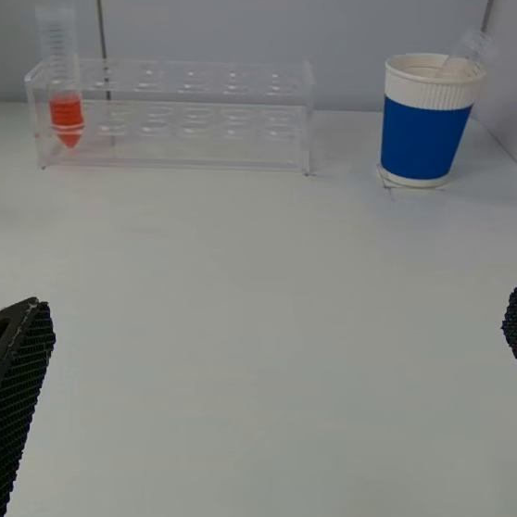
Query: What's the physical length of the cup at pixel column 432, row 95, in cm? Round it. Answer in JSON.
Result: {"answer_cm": 11}
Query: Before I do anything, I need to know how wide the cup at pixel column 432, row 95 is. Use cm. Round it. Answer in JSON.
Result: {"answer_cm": 6}
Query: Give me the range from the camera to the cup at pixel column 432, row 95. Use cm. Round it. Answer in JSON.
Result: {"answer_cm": 45}
